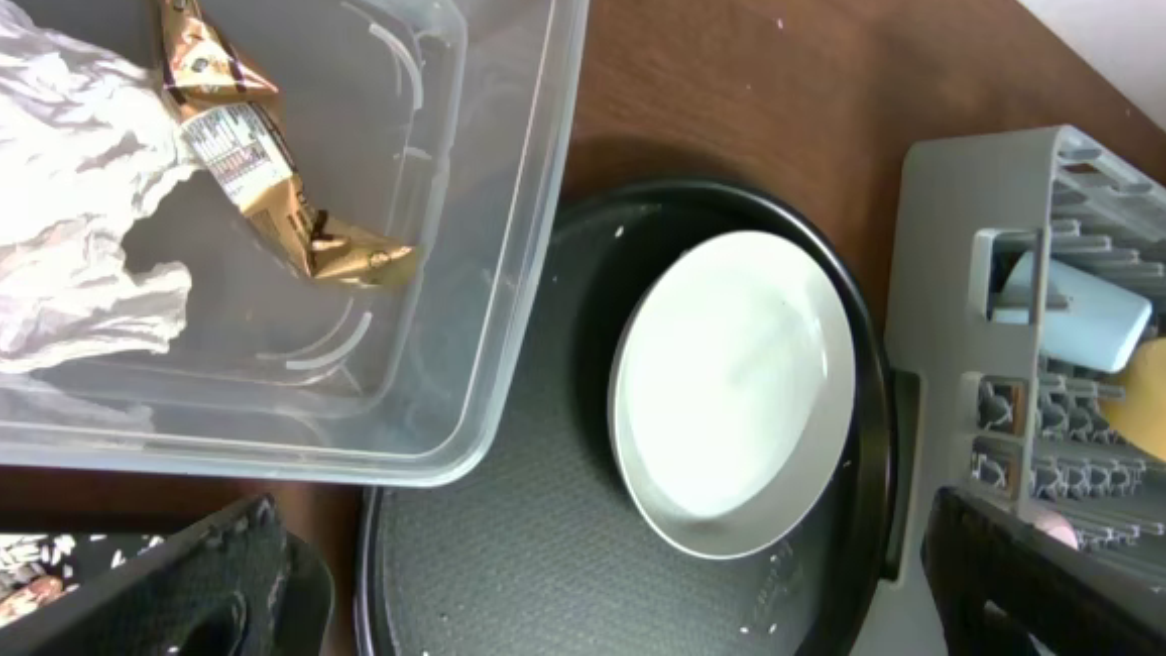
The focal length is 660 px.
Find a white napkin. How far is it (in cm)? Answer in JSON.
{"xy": [55, 212], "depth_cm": 19.9}
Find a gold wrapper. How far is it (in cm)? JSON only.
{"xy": [237, 132], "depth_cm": 21.8}
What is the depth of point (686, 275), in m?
0.369
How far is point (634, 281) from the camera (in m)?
0.357
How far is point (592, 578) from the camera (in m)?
0.346
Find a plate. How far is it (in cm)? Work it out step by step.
Pixel: (741, 384)
Endpoints: (731, 233), (731, 558)
Apparent size = 558 − 233 = 325 px
Real size ≈ 18.6 cm
Depth = focal length × real size / apparent size = 660 × 18.6 / 325 = 37.8 cm
